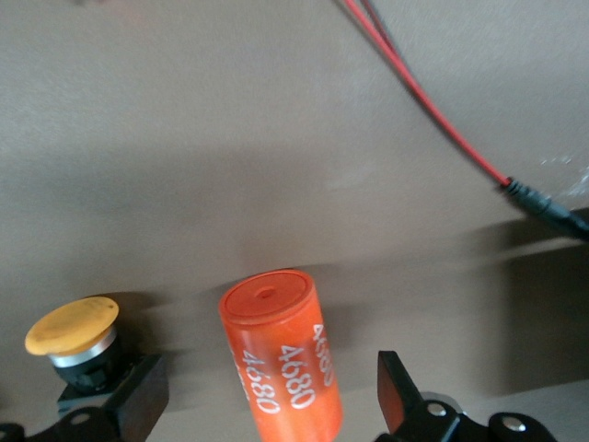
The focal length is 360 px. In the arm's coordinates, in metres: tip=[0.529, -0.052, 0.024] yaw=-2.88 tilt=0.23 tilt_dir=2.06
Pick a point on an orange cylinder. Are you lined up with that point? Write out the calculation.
Orange cylinder: at (281, 354)
Spot straight below the gripper: (275, 359)
Gap right in the picture ≈ 0.003 m
Gap up in the picture ≈ 0.010 m
Picture right, in the arm's axes = (cos(yaw), sin(yaw)) = (cos(-2.88), sin(-2.88)) = (-0.966, -0.259)
Picture up, in the arm's axes = (-sin(yaw), cos(yaw)) = (0.259, -0.966)
Move = gap right * picture right + gap up * picture up = 0.003 * (-0.966, -0.259) + 0.010 * (0.259, -0.966) = (0.000, -0.010) m
Target = tip + move = (0.529, -0.052) + (0.000, -0.010) = (0.529, -0.062) m
Distance to move = sqrt(0.000^2 + (-0.010)^2) = 0.010 m
Lined up (within 0.02 m)? 0.010 < 0.02, so yes
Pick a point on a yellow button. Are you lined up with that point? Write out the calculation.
Yellow button: at (78, 336)
Spot straight below the gripper: (275, 359)
Gap right in the picture ≈ -0.089 m
Gap up in the picture ≈ 0.015 m
Picture right, in the arm's axes = (cos(yaw), sin(yaw)) = (cos(-2.88), sin(-2.88)) = (-0.966, -0.259)
Picture up, in the arm's axes = (-sin(yaw), cos(yaw)) = (0.259, -0.966)
Move = gap right * picture right + gap up * picture up = -0.089 * (-0.966, -0.259) + 0.015 * (0.259, -0.966) = (0.090, 0.009) m
Target = tip + move = (0.529, -0.052) + (0.090, 0.009) = (0.619, -0.043) m
Distance to move = sqrt(0.090^2 + 0.009^2) = 0.090 m
Lined up (within 0.02 m)? 0.090 >= 0.02, so no
